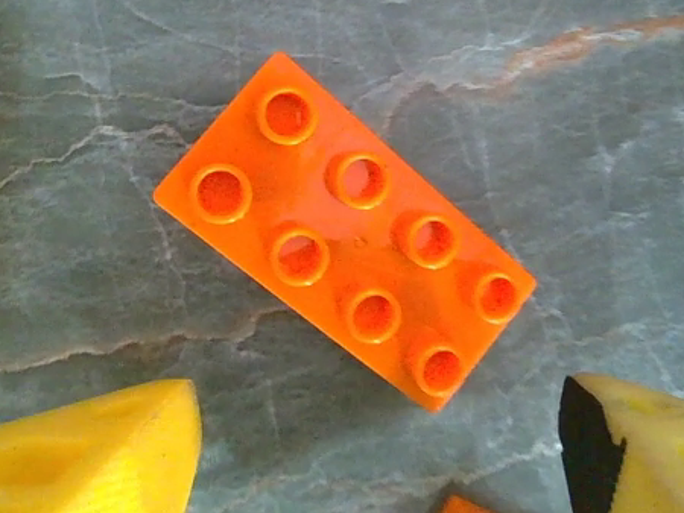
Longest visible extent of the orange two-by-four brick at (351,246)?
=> ~0.061 m
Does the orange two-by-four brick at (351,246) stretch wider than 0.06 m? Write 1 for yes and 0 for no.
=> 0
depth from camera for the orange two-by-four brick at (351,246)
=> ~0.099 m
